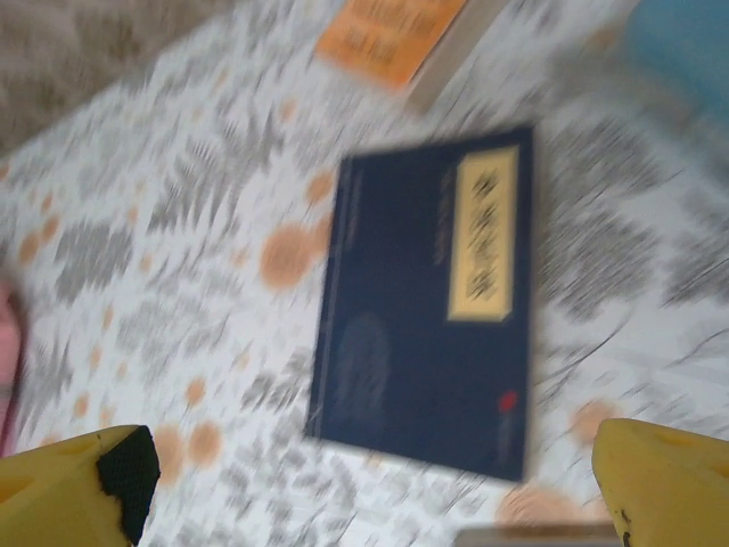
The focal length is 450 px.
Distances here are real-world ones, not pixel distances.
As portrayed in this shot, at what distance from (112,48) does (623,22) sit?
500 millimetres

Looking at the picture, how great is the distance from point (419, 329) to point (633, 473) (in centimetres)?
16.6

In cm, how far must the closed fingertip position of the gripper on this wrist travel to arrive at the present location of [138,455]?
4.7

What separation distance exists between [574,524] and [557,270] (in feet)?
0.390

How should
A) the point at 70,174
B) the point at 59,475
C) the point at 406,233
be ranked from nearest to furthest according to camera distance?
the point at 59,475
the point at 406,233
the point at 70,174

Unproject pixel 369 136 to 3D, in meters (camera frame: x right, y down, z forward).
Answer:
(0.001, -0.094, 0.305)

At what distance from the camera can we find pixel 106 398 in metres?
0.370

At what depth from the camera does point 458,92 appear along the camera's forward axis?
11.05 inches

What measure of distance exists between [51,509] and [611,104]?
0.902 feet

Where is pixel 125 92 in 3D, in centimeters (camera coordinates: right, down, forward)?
(-26.1, -19.4, 47.4)

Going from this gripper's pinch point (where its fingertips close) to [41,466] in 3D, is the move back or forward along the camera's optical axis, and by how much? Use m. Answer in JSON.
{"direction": "back", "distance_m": 0.021}

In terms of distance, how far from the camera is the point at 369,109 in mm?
311

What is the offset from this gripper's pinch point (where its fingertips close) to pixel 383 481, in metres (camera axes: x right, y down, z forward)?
(0.007, 0.080, 0.152)

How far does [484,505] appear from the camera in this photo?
218mm

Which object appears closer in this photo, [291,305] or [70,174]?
[291,305]

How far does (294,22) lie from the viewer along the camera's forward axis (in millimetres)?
371

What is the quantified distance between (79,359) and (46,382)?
0.169ft

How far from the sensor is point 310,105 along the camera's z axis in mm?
339

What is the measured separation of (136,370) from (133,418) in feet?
0.123

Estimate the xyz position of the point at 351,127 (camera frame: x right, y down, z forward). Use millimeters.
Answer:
(-12, -103, 315)

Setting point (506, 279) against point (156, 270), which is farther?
point (156, 270)

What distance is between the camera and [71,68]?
50.4cm

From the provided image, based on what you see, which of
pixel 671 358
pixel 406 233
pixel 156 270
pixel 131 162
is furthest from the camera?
pixel 131 162

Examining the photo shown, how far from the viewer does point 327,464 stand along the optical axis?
26.3 cm

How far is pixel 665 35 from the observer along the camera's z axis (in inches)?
7.59

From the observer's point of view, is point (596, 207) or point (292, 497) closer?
point (596, 207)

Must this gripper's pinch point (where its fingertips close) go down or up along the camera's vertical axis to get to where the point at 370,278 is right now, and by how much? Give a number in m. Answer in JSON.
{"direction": "up", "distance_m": 0.032}
